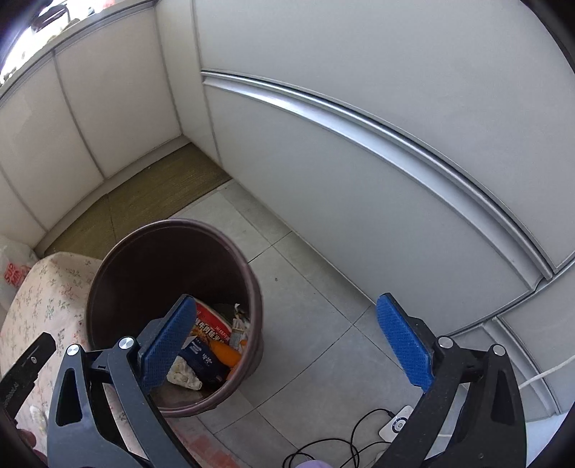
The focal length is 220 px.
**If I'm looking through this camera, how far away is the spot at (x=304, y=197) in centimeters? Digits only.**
40.4

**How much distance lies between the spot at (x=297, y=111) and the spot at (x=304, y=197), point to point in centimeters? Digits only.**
16.4

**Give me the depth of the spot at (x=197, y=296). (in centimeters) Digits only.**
44.5

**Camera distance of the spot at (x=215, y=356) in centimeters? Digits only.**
34.8

